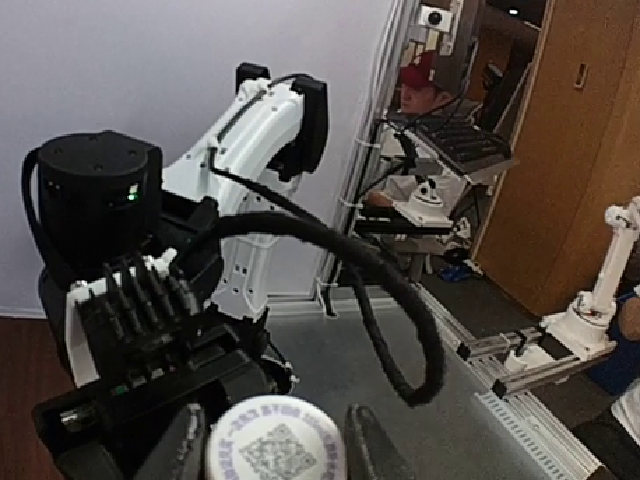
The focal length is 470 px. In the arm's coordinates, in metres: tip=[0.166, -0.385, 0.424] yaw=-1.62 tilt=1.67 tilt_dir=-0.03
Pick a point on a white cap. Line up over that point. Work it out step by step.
White cap: pixel (274, 447)
Spot straight below the gripper: (274, 429)
Offset right in the image ≈ -0.001 m
Offset up in the image ≈ -0.011 m
Image right, in the arm's axes = (cos(yaw), sin(yaw)) = (cos(-1.62), sin(-1.62)) = (-0.049, -0.999)
Image up, in the arm's axes = (-sin(yaw), cos(yaw)) = (0.999, -0.049)
Move = offset right × image right + offset up × image up = -0.001 × (-0.049, -0.999) + (-0.011) × (0.999, -0.049) = (-0.011, 0.002) m
Goal = tip + move = (0.166, -0.385) + (-0.011, 0.002) = (0.155, -0.383) m
Distance to move = √((-0.011)² + 0.002²) = 0.011 m
Lined up to begin with (within 0.02 m)? 0.011 < 0.02, so yes
